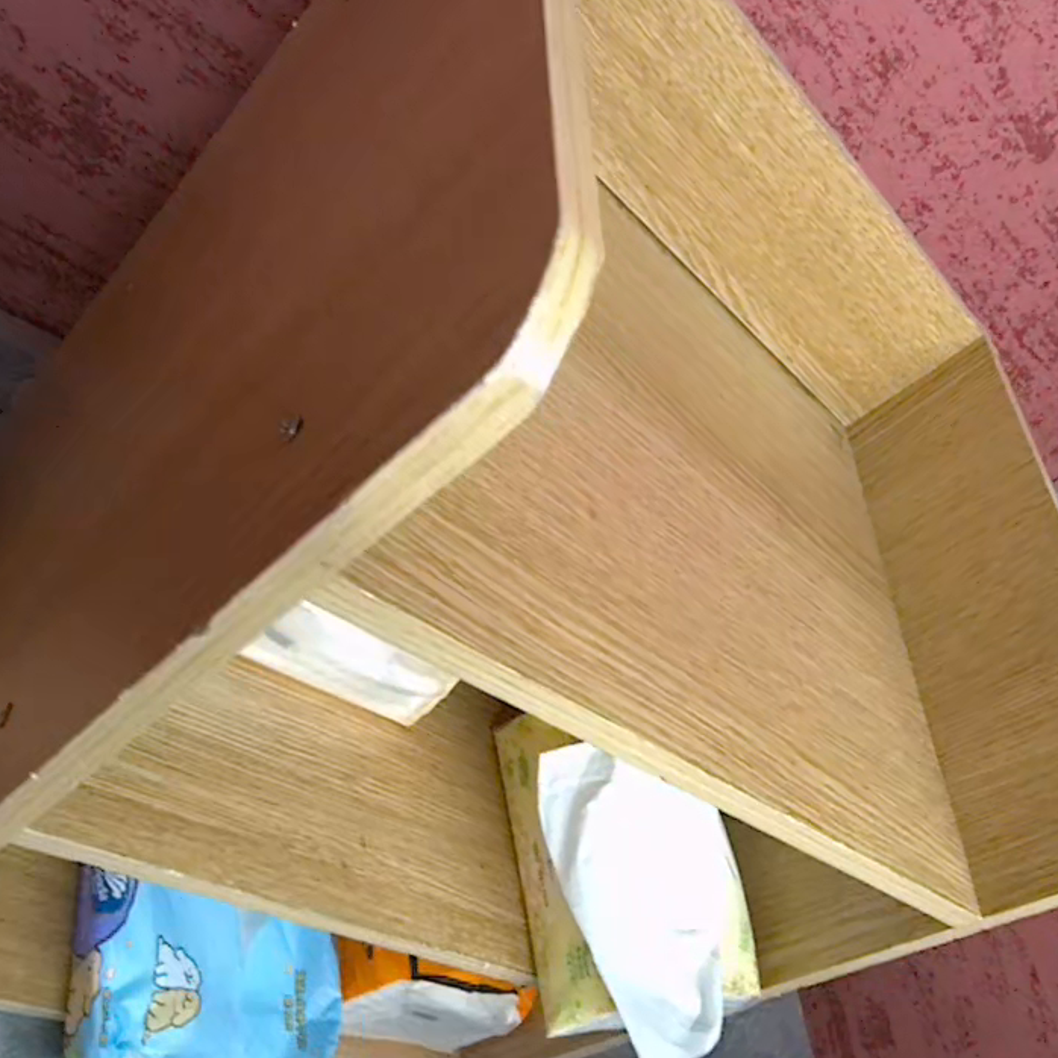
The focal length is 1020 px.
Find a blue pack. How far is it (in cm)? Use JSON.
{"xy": [209, 1002], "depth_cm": 42.7}
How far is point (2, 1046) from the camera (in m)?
0.421
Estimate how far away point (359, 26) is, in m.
0.314
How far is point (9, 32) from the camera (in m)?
0.477
